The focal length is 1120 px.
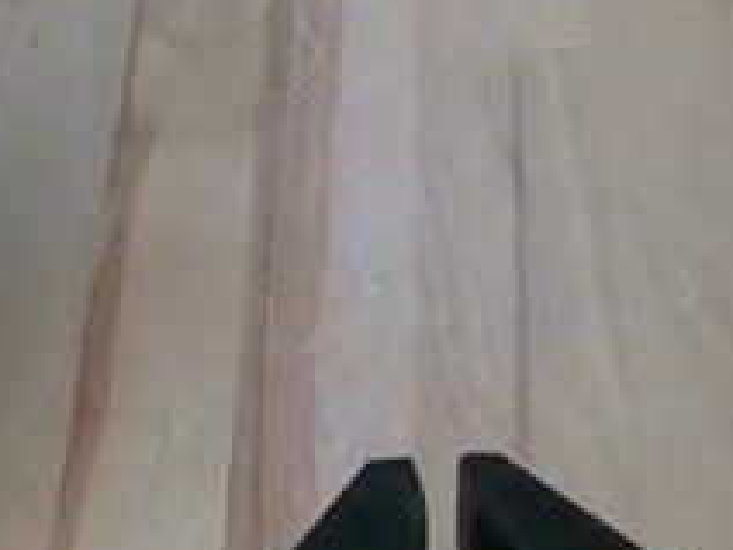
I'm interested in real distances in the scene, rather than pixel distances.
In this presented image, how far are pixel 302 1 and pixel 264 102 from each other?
3.6 cm

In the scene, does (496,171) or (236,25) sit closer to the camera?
(496,171)

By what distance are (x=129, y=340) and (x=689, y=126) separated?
150 mm

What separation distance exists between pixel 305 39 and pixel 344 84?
0.02m

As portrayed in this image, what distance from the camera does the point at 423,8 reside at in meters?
0.31

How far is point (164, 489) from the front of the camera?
0.878 ft

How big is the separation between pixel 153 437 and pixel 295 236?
6.2cm

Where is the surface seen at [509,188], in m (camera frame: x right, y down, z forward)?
(0.035, -0.021, 0.276)

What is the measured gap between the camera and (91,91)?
343 mm

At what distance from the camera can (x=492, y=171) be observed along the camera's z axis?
0.918ft

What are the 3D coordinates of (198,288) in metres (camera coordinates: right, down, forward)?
(-0.044, 0.004, 0.293)

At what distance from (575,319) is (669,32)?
0.08 metres

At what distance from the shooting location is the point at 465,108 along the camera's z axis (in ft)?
0.96

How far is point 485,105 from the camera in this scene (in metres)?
0.29

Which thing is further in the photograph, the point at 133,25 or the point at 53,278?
the point at 133,25

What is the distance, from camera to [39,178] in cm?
33.3

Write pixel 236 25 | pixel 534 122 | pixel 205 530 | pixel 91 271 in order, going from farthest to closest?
pixel 236 25 > pixel 91 271 > pixel 534 122 > pixel 205 530

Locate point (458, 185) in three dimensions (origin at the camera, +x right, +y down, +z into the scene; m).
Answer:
(0.022, -0.022, 0.281)

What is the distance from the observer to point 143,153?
0.32 meters

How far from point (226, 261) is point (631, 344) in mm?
108

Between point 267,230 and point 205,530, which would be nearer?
point 205,530

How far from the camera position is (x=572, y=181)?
0.27 metres

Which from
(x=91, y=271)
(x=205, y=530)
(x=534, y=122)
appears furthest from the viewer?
(x=91, y=271)
